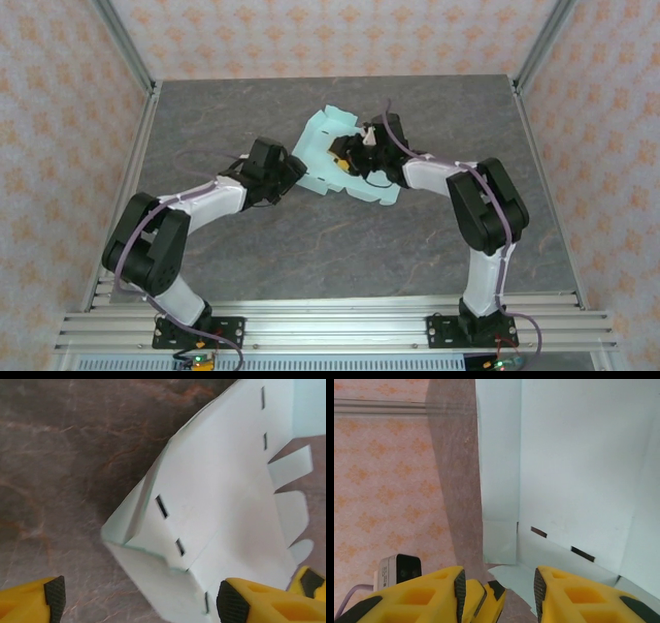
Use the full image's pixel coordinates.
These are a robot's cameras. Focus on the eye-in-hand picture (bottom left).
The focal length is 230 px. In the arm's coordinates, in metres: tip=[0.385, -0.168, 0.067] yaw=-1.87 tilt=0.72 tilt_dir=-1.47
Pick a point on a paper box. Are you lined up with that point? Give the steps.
Paper box: pixel (213, 497)
Spot straight below the gripper: (83, 548)
Error right in the image ~ 0.119 m
Error up in the image ~ 0.017 m
Image right, in the arm's axes = (cos(yaw), sin(yaw)) = (cos(-1.87), sin(-1.87)) = (-0.295, -0.956)
Image up, in the arm's axes = (-sin(yaw), cos(yaw)) = (0.956, -0.295)
Move = error right * image right + error up * image up = 0.119 * (-0.295, -0.956) + 0.017 * (0.956, -0.295) = (-0.019, -0.119) m
Goal = tip + move = (0.385, -0.168) + (-0.019, -0.119) = (0.366, -0.287) m
Distance to move = sqrt((-0.019)**2 + (-0.119)**2) = 0.121 m
Lined up (within 0.02 m)? 0.121 >= 0.02, so no
